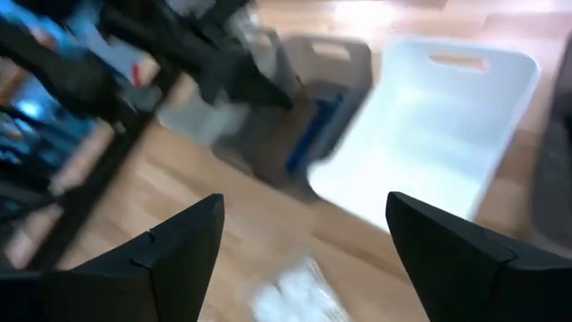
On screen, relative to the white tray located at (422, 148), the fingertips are lower.
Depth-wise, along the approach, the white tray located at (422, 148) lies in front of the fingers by 21.9 centimetres.
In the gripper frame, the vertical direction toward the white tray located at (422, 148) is down.
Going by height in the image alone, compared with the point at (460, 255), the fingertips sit higher.
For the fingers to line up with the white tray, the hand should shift 14.7 centimetres to the right.
